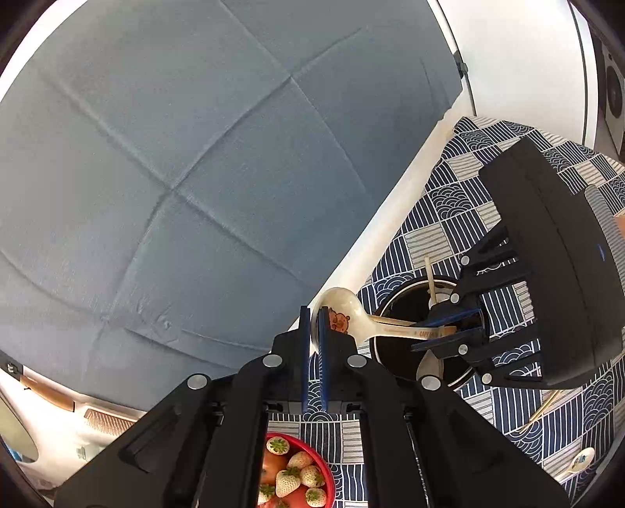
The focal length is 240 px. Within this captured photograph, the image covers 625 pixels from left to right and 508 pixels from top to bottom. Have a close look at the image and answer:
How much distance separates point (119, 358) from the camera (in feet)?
0.797

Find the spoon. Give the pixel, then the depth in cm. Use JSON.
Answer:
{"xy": [361, 322], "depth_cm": 13.4}

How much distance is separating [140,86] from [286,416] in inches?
20.37

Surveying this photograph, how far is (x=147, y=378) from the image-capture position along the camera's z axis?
282mm

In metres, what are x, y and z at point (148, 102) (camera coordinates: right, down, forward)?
(-0.173, -0.161, 0.172)

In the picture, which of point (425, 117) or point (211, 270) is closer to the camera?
point (211, 270)

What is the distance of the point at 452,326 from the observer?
160 mm

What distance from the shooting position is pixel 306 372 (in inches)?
3.07

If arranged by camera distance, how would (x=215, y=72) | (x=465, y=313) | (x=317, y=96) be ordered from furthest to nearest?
(x=317, y=96), (x=215, y=72), (x=465, y=313)

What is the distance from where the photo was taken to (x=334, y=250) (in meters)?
0.434

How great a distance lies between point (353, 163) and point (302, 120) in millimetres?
124

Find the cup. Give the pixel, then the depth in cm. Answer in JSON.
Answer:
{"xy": [402, 364], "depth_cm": 19.9}

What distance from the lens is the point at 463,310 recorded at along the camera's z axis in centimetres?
13.9

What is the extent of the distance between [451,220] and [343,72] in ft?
1.027

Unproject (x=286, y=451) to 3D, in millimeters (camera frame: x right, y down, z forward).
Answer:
(-35, 276, 251)

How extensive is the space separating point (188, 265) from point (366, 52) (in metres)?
0.438

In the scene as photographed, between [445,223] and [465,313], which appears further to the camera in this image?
[445,223]

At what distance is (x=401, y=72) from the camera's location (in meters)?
0.360

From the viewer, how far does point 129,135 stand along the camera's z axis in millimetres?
174

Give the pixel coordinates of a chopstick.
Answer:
(543, 406)
